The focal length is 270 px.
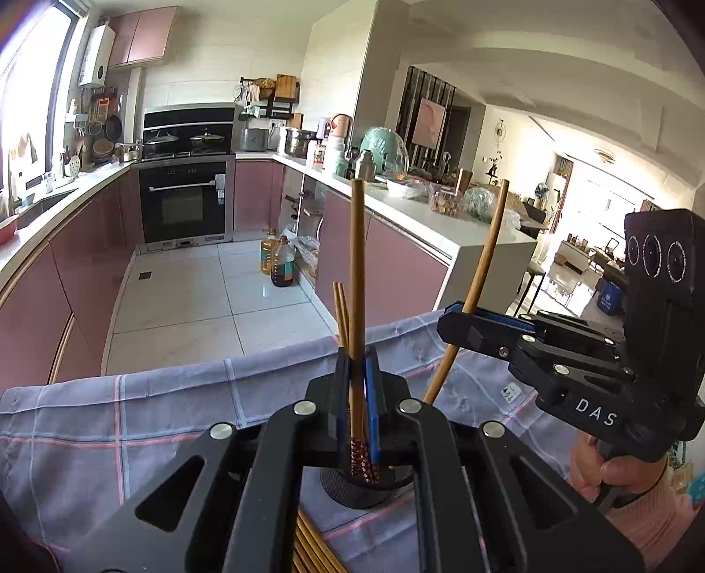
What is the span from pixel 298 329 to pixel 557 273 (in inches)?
165.87

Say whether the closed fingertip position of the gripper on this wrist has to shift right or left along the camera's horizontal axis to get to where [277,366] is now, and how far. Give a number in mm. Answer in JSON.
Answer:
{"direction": "left", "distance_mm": 104}

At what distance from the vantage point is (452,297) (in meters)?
0.769

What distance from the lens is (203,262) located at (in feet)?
6.104

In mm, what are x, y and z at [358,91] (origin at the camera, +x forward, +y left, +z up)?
(1406, -26, 1228)

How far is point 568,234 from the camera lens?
4.048 m

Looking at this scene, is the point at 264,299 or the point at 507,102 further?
the point at 507,102

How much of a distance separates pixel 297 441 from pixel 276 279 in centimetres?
177.9

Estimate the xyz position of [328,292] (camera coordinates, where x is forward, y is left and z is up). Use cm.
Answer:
(145.5, 13.9, -3.9)

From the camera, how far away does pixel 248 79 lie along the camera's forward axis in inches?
73.14

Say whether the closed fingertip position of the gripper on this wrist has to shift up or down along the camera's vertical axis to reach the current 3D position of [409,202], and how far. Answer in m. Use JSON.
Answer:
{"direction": "up", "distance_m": 0.365}

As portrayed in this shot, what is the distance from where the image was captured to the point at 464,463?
6.5cm

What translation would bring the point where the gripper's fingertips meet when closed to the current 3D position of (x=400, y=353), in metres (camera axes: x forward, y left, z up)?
(0.286, -0.073, -0.072)

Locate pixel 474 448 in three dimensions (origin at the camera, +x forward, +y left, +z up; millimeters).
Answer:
(64, -35, -48)

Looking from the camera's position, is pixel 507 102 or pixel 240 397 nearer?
pixel 240 397

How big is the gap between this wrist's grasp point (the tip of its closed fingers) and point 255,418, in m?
0.227

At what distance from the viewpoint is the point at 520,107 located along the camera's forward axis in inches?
115.46

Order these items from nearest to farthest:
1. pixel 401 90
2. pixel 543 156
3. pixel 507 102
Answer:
pixel 401 90 < pixel 507 102 < pixel 543 156

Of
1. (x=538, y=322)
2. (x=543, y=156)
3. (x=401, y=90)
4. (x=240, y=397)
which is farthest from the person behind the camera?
(x=543, y=156)

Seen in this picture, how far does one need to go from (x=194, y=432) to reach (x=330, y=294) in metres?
1.214

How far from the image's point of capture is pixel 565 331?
0.127 metres

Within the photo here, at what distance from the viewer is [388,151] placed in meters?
1.483

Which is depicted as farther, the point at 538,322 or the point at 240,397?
the point at 240,397

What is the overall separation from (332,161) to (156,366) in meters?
1.440

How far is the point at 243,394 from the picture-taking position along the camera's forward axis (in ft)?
0.990

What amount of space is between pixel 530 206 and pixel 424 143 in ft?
5.733

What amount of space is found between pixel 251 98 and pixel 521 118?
180.98 inches
